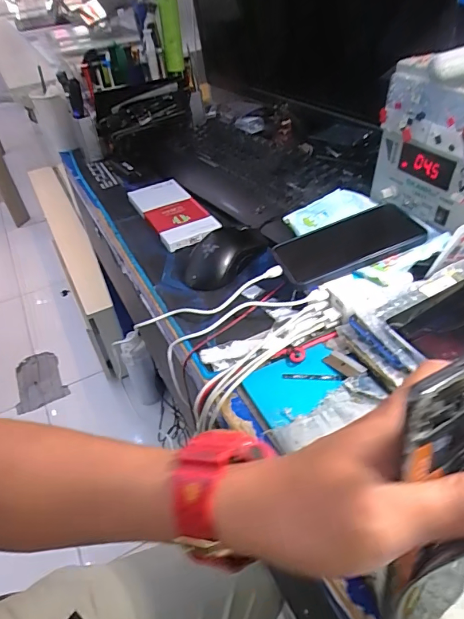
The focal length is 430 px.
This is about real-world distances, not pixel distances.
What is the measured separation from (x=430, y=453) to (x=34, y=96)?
99.8 cm

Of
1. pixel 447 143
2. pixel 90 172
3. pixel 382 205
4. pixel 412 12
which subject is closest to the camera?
pixel 447 143

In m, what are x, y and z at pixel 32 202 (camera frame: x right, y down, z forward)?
(-1.174, -0.632, 2.508)

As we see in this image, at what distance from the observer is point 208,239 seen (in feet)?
1.787

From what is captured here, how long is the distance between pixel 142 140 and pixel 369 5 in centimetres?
74.0

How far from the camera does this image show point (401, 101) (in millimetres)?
463

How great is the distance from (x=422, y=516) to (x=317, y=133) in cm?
64.8

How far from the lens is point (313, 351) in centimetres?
43.3

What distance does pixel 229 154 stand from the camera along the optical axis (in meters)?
0.765

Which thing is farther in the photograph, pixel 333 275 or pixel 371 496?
pixel 333 275

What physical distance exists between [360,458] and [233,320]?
0.304m

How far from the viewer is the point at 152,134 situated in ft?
2.736

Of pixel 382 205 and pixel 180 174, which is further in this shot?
pixel 180 174

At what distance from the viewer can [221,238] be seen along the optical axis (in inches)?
21.55

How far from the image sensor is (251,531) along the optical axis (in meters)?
0.189

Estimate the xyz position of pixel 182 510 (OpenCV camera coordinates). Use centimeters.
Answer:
(-2.5, 10.2, 21.6)

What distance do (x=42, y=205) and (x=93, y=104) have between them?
1.782 m

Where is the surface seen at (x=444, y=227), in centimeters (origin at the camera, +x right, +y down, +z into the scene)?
(23.5, -9.0, 47.0)

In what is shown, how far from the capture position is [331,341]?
438mm

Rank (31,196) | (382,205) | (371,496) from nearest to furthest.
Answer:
(371,496), (382,205), (31,196)

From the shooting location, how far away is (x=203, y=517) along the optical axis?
209mm

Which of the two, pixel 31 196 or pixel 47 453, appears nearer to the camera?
pixel 47 453

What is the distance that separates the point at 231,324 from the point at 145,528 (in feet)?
0.854
